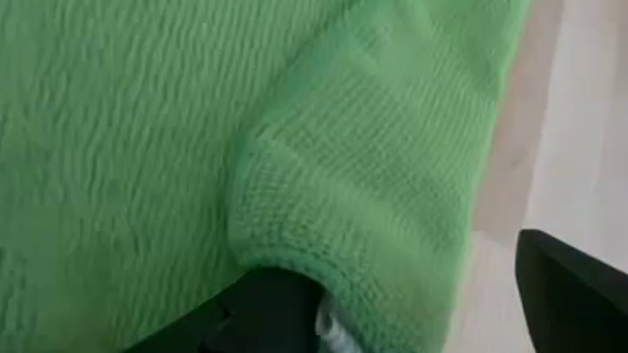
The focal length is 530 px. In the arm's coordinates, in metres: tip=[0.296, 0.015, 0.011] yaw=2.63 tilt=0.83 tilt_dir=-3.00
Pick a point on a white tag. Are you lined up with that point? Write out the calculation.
White tag: pixel (353, 352)
Spot straight below the gripper: (398, 250)
Error right in the image ≈ -0.015 m
Error up in the image ≈ -0.019 m
Image right, in the arm's axes = (cos(yaw), sin(yaw)) = (cos(2.63), sin(2.63)) = (-0.872, 0.490)
Image up, in the arm's axes = (-sin(yaw), cos(yaw)) = (-0.490, -0.872)
Move = error right × image right + error up × image up = -0.015 × (-0.872, 0.490) + (-0.019) × (-0.490, -0.872) = (0.022, 0.009) m
Goal = tip + move = (0.296, 0.015) + (0.022, 0.009) = (0.318, 0.024) m
Length of the move = √(0.022² + 0.009²) = 0.024 m
Lined up (within 0.02 m)? 0.024 ≥ 0.02, so no
